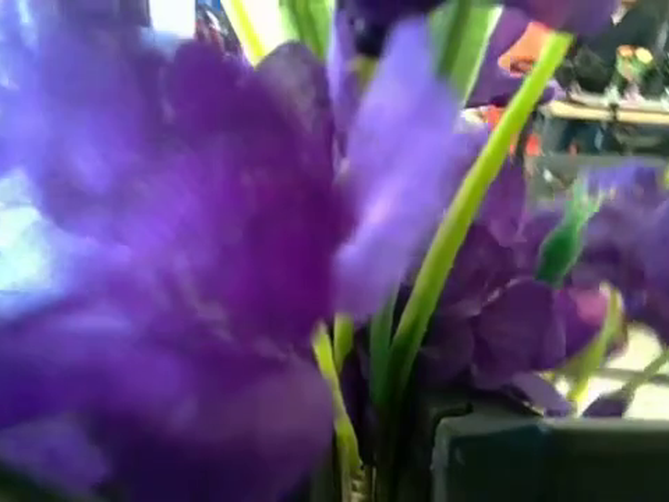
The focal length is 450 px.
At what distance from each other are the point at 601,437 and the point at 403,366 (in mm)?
43

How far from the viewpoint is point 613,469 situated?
0.119ft

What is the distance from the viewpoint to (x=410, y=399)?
0.072 metres

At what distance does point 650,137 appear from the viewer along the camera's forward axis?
2978 millimetres

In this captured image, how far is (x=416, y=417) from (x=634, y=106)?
351.6 centimetres

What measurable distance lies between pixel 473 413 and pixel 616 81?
148.64 inches

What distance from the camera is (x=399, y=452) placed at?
0.078 metres

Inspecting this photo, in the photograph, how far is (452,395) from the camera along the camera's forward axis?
0.066 meters

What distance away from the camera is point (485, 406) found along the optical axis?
64 millimetres

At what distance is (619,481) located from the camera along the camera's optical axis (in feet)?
0.121

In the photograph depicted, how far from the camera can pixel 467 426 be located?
57 mm

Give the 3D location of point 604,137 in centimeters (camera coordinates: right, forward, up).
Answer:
(175.2, 298.9, 73.9)

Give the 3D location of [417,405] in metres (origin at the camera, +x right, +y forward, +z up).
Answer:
(0.012, 0.068, -0.023)

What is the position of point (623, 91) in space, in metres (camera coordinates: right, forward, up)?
(1.952, 3.107, 1.079)

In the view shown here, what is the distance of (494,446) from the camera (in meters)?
0.046
